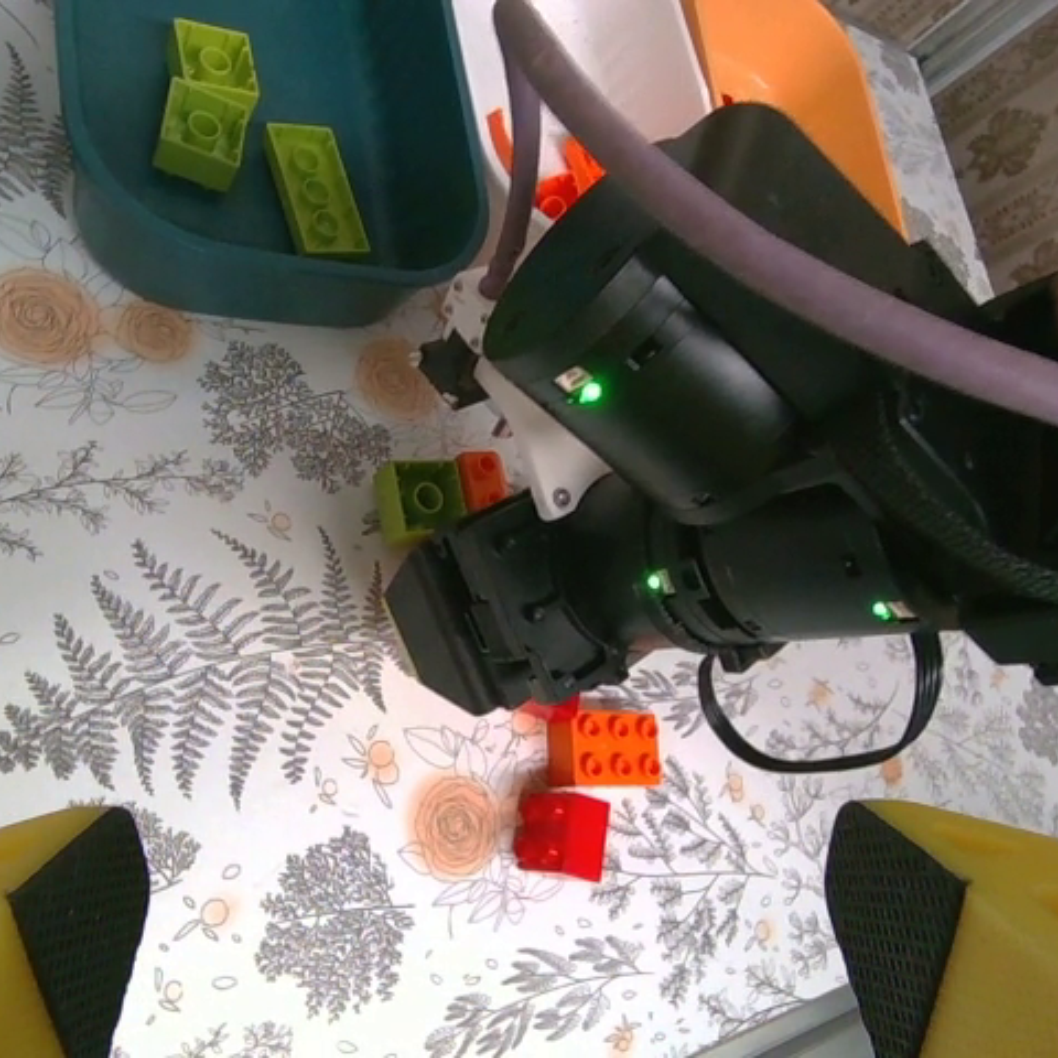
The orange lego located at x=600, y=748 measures 3 cm across.
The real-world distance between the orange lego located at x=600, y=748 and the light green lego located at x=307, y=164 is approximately 29 cm.
